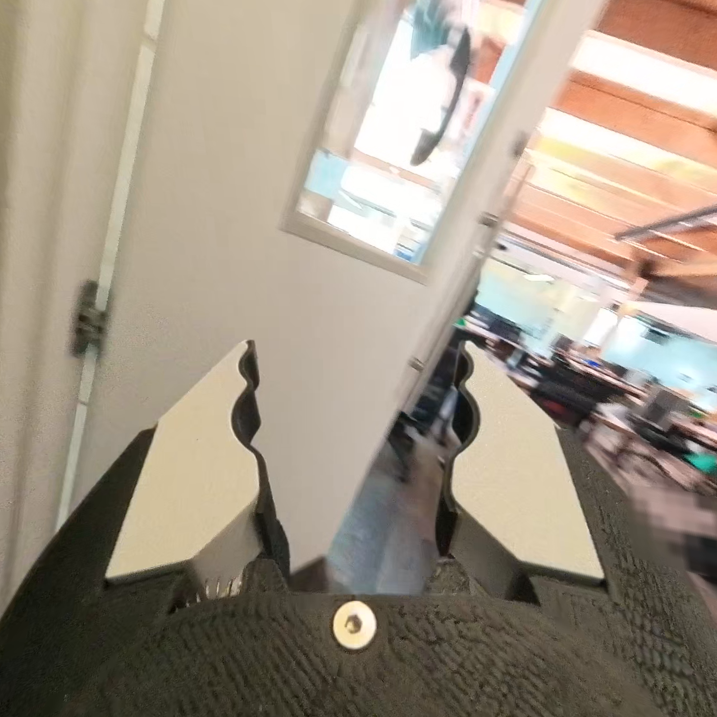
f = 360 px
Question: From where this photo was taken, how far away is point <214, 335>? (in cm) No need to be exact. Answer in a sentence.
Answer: Along the camera's viewing axis, point <214, 335> is 62 cm out.

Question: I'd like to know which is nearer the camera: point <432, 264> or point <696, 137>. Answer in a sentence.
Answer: For point <432, 264> versus point <696, 137>, closer to the camera is point <432, 264>.

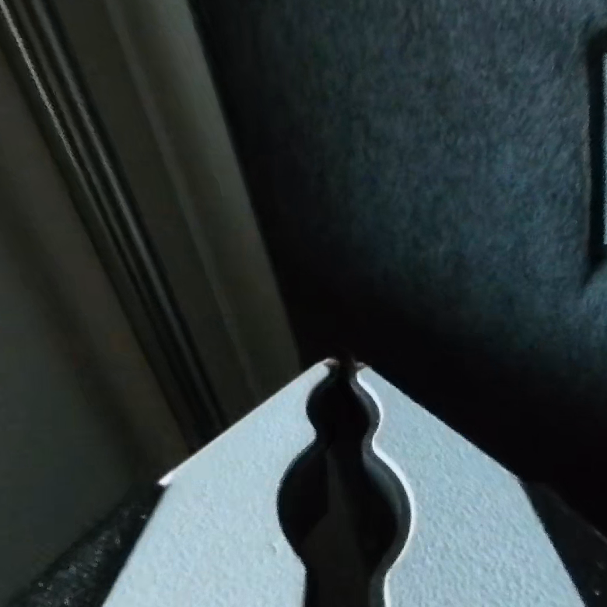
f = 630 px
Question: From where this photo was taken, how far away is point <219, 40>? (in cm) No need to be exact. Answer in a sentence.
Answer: Along the camera's viewing axis, point <219, 40> is 38 cm out.

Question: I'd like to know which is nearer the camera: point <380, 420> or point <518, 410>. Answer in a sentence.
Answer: For point <380, 420> versus point <518, 410>, closer to the camera is point <380, 420>.

